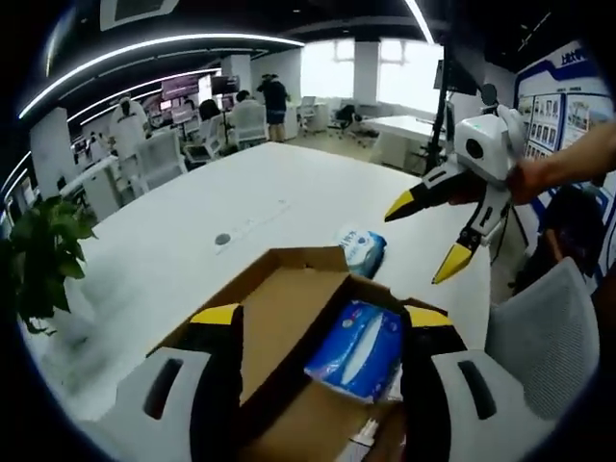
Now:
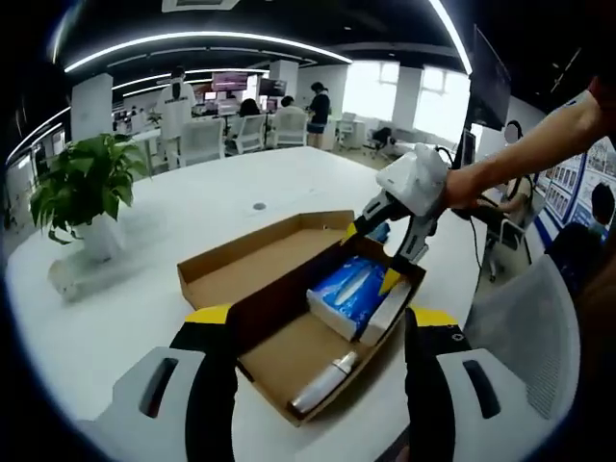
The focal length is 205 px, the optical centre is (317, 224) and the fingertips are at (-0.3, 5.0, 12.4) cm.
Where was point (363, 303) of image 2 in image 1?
[377, 373]
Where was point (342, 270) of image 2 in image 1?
[342, 331]
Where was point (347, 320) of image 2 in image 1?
[361, 398]
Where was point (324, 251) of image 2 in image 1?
[318, 316]
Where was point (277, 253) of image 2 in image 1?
[257, 310]
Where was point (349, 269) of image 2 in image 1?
[352, 330]
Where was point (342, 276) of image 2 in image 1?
[344, 342]
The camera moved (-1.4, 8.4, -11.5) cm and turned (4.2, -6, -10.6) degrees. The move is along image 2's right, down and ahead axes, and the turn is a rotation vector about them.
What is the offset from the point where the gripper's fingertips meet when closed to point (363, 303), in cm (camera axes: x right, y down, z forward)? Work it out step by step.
Same point in image 1: (377, 373)
Lens distortion: too large to triangulate
Depth by eye ~ 28.1 cm
Right of the camera ~ 6.8 cm
Down from the camera ~ 11.8 cm
Offset = (right, down, depth) - fingertips = (6.8, 11.8, 28.1) - (-0.3, 5.0, 12.4) = (7.1, 6.8, 15.7) cm
Between the fingers? no
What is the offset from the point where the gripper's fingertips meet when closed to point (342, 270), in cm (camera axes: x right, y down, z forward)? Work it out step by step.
Same point in image 1: (342, 331)
Lens distortion: too large to triangulate
Depth by eye ~ 33.6 cm
Right of the camera ~ 4.2 cm
Down from the camera ~ 7.9 cm
Offset = (right, down, depth) - fingertips = (4.2, 7.9, 33.6) - (-0.3, 5.0, 12.4) = (4.5, 2.9, 21.2) cm
Between the fingers? no
